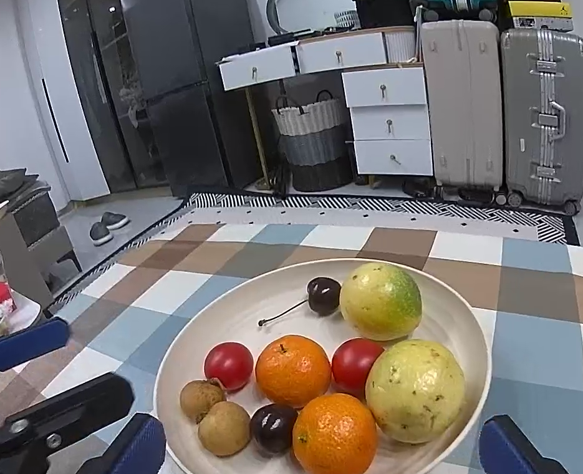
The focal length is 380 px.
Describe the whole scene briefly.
In the foreground, a dish of assorted round fruit rests on a checked cloth, with dark gripper parts near the bottom of the view. Behind it are a desk with white drawers, a woven basket, a tall dark cabinet and two upright suitcases. A pair of shoes lies on the floor to the left.
How far away from the viewer does point 485,209 sit? Answer in centimeters. Digits only.
146.3
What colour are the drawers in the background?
White
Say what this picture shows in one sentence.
A pale oval dish of round fruit sits on a checked cloth in a room, with dark gripper parts at the edge of the view.
Guess how far point 149,388 is from the lens. Answer in centimeters. Digits only.
25.4
From the camera, how far is the fruit plate seen at 475,343? Answer in centimeters. Digits only.
19.7
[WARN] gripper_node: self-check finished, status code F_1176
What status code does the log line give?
F_1176
